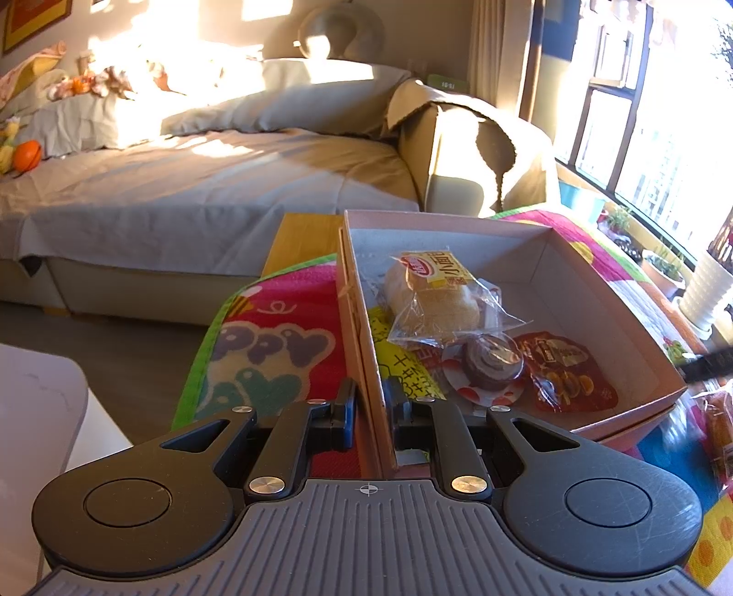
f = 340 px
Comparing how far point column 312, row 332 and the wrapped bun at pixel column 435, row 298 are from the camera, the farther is point column 312, row 332.
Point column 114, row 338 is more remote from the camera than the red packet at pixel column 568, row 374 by 60.3 cm.
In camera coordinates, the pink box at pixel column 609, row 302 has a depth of 21.1 cm.
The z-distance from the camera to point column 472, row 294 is 20.4 cm.
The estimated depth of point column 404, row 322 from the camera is 20.0 cm.
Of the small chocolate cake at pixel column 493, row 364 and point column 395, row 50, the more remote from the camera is point column 395, row 50.
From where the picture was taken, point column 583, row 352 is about 22.7 cm away.
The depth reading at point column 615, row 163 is 217.5 cm.
